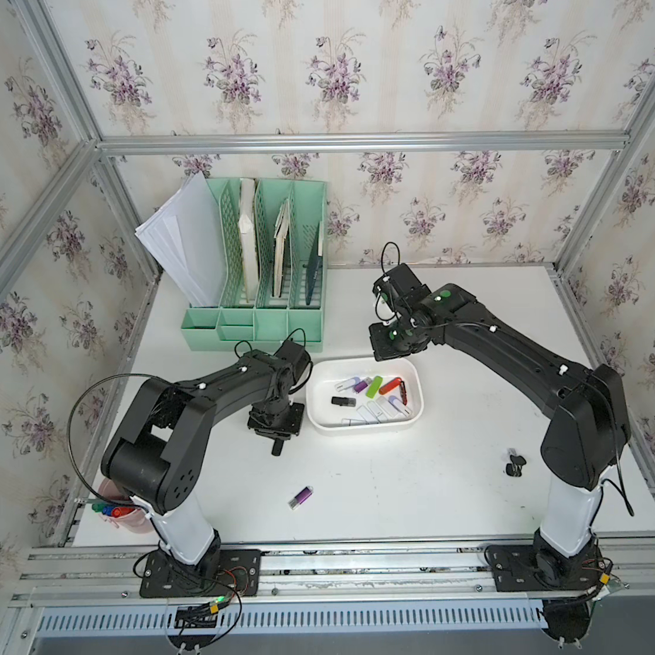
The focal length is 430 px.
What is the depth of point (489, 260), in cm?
126.9
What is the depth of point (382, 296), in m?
0.706
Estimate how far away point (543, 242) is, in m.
1.239
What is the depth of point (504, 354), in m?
0.546
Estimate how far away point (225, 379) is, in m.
0.582
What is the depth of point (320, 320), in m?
1.016
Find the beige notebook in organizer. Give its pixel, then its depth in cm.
(280, 255), 103.4 cm
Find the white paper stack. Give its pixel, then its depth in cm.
(196, 256), 99.4 cm
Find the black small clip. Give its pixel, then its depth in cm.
(512, 468), 86.1 cm
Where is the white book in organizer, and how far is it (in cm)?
(250, 257), 101.1 cm
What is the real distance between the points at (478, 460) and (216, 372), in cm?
57.9
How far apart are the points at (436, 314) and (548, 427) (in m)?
0.199
